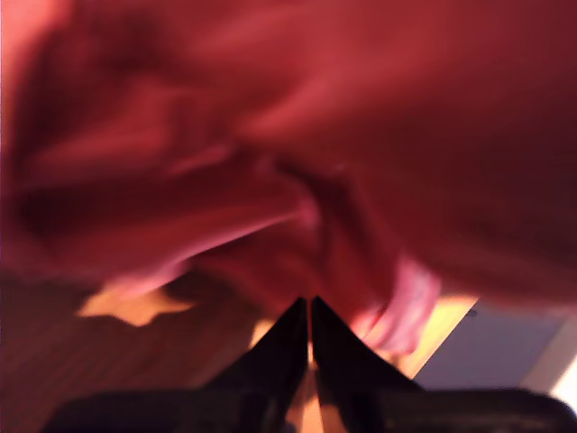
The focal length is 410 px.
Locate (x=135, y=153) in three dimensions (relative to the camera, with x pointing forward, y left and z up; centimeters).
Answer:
(14.0, 5.6, 2.4)

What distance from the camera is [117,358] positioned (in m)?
0.164

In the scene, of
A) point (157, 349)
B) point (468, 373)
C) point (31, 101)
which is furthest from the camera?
point (468, 373)

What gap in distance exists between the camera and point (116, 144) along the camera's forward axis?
13.8 centimetres

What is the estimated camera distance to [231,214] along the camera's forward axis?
0.144 metres

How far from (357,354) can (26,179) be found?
4.55 inches

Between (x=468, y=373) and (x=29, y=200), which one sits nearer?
(x=29, y=200)

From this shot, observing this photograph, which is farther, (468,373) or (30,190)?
(468,373)

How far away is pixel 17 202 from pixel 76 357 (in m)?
0.065

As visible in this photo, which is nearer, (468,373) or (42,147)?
(42,147)

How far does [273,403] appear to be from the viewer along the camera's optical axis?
0.249 feet

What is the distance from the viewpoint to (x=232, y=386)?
0.080m

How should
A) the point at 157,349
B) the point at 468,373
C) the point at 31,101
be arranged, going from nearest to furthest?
1. the point at 31,101
2. the point at 157,349
3. the point at 468,373

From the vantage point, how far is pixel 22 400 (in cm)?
15.4

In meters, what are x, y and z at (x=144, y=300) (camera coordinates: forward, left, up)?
(0.158, 0.060, -0.029)

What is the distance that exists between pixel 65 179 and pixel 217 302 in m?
0.074

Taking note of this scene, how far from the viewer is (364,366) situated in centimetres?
8.7

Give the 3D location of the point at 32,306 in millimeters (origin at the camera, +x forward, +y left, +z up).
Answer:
(152, 98, -30)

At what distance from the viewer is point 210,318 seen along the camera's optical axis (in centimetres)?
17.4

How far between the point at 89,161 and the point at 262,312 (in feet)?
0.294

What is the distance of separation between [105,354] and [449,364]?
0.176 meters

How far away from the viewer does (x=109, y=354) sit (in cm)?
16.3

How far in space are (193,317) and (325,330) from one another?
0.277 feet
